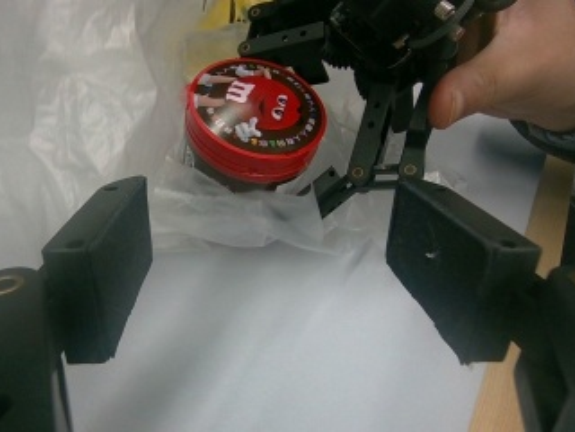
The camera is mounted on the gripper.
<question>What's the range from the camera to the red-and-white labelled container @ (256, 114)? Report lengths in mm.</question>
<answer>173</answer>
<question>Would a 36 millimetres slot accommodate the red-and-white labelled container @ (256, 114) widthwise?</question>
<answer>nope</answer>
